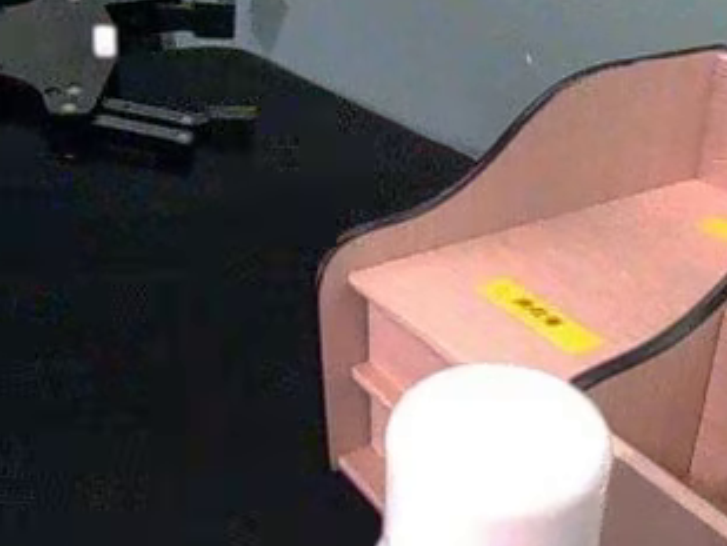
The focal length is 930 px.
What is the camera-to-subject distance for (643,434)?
256mm

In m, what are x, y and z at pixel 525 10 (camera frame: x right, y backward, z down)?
(0.101, -0.579, -0.160)

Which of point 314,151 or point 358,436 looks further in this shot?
point 314,151

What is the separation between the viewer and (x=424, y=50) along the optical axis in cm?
68.2

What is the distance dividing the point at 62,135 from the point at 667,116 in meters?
0.235

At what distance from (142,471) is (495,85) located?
0.375m

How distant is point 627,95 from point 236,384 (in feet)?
0.669

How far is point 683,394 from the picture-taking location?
0.845 ft

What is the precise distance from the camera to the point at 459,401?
14.3 cm

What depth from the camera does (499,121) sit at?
24.81 inches

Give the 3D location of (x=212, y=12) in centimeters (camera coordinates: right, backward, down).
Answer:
(-6.5, -42.4, -11.3)

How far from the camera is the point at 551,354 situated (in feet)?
0.895

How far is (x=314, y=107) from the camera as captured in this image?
0.759 m

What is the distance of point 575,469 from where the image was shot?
13.0 cm

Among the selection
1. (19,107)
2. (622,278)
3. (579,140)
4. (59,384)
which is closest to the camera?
(622,278)

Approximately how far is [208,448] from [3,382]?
109 mm

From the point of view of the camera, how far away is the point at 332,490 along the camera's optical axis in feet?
1.140

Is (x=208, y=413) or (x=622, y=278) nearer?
(x=622, y=278)

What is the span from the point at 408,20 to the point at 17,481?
1.487ft

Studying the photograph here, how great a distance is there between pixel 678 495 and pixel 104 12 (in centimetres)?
30.9

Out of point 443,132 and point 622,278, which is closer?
point 622,278

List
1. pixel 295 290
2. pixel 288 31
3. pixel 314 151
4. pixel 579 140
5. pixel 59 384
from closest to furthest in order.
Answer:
pixel 579 140, pixel 59 384, pixel 295 290, pixel 314 151, pixel 288 31

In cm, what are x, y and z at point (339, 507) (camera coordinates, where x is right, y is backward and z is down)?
(-0.9, -33.9, 8.7)
